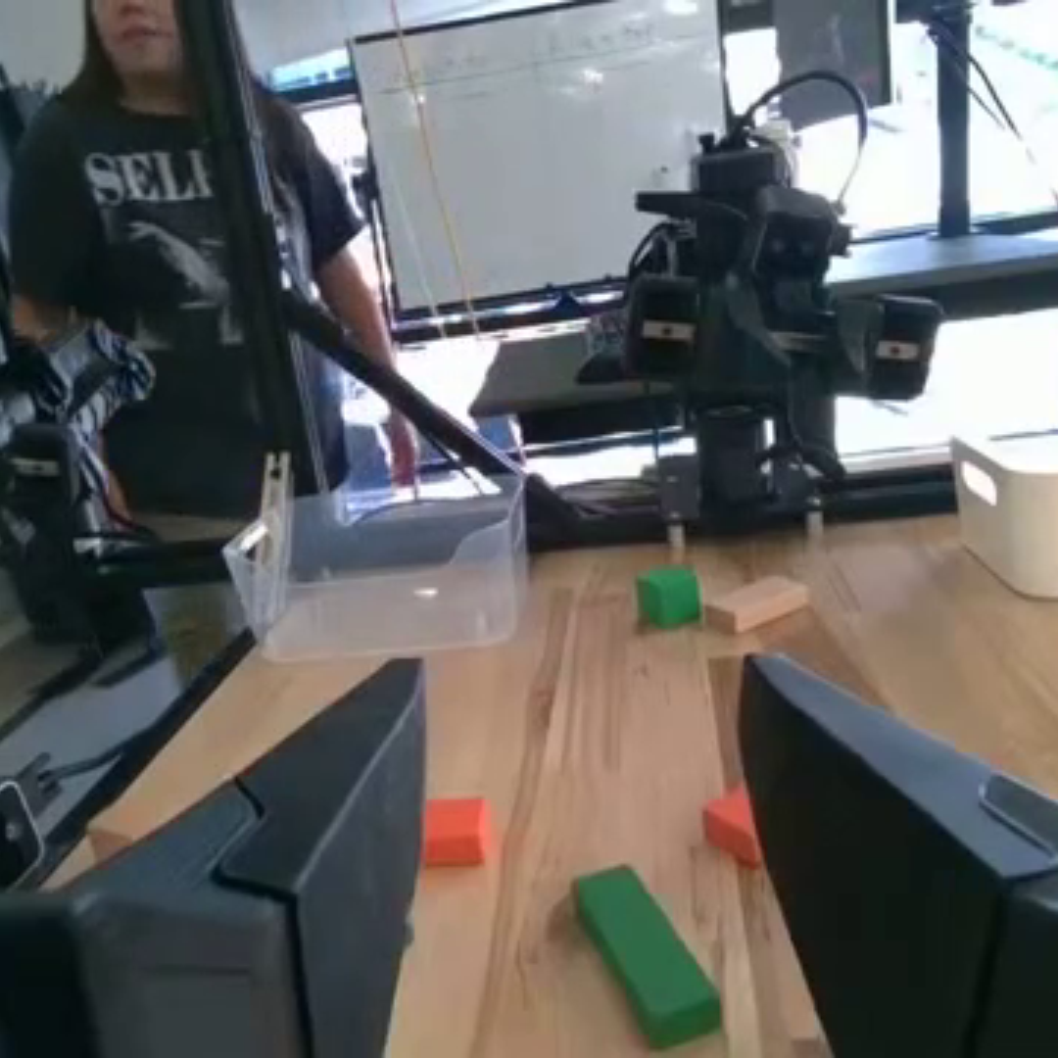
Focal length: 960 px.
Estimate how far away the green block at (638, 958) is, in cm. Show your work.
Actual size: about 2.5 cm
Endpoints: (616, 971), (678, 937)
Apparent size = sqrt((678 - 616)^2 + (971 - 937)^2) = 71 px
Distance from the camera = focal length * actual size / apparent size = 960 * 2.5 / 71 = 33.8 cm
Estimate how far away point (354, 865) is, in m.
0.073
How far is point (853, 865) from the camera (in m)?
0.078
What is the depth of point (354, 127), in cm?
317.1
